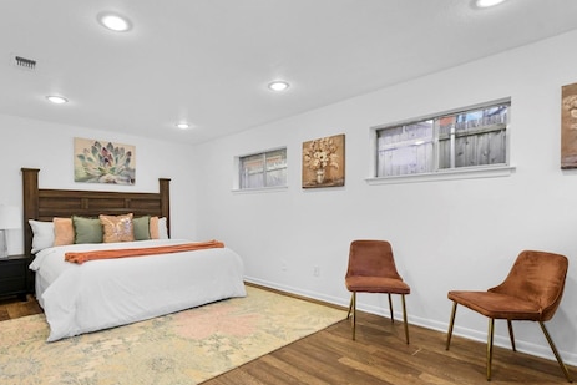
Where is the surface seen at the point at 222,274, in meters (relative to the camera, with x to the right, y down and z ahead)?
(-0.80, 0.98, 3.64)

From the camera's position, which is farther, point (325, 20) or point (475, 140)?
point (475, 140)

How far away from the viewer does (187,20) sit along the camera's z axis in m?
2.13

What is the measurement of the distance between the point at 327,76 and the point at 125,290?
2771 millimetres

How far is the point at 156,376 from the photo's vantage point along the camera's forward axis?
193 cm

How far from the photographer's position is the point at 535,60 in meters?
2.77

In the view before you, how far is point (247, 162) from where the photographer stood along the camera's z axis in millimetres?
5146

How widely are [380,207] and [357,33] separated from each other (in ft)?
5.67

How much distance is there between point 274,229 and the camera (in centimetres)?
446

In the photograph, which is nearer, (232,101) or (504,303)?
(504,303)

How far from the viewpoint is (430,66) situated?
122 inches

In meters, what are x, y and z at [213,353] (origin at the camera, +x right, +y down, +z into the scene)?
(-0.58, 1.23, 2.32)

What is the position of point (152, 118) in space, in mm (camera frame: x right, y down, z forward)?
(-1866, -990, 4197)

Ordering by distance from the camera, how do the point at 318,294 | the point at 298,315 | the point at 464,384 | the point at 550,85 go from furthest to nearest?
the point at 318,294
the point at 298,315
the point at 550,85
the point at 464,384

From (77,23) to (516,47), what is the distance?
325 cm

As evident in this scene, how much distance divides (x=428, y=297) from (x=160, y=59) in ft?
10.5

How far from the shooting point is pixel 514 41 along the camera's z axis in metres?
2.74

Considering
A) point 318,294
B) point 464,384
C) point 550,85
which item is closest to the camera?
point 464,384

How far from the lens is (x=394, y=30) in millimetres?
2464

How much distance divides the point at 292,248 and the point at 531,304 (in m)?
2.45

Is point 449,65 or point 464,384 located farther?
point 449,65

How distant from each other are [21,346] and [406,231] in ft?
11.6

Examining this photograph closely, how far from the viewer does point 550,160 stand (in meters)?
2.67
